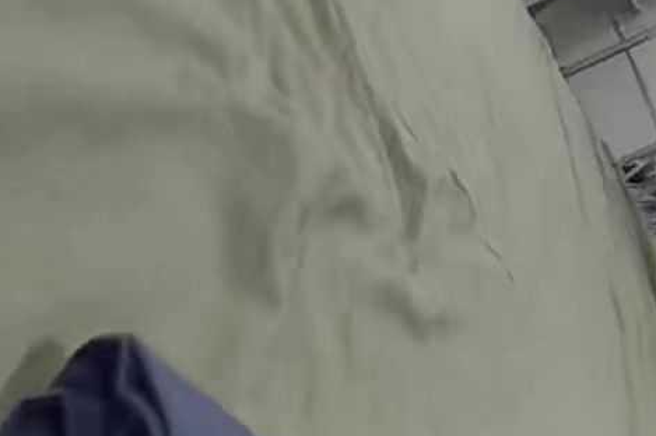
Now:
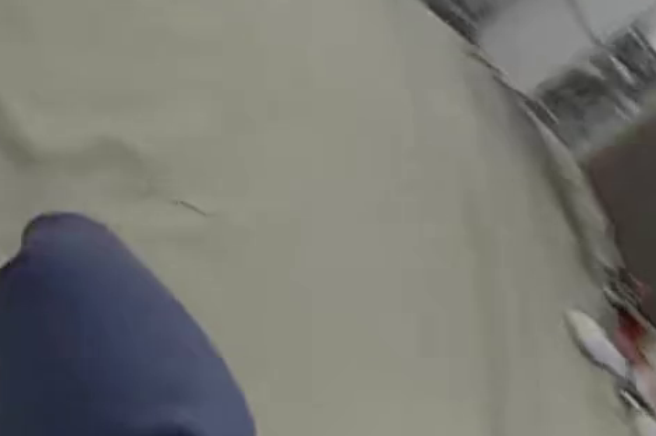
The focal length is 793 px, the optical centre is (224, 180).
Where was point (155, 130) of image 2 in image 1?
[464, 166]
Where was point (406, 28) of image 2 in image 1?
[557, 94]
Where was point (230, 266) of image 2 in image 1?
[514, 308]
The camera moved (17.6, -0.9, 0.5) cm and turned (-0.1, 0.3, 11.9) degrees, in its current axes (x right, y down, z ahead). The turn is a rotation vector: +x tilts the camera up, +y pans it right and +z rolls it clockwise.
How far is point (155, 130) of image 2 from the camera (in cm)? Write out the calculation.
Same point in image 1: (464, 166)
Lens distortion: too large to triangulate
Depth by eye ≈ 46.0 cm
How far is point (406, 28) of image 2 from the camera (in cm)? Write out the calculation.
Same point in image 1: (557, 94)
Lens distortion: too large to triangulate
Depth by eye ≈ 102.6 cm
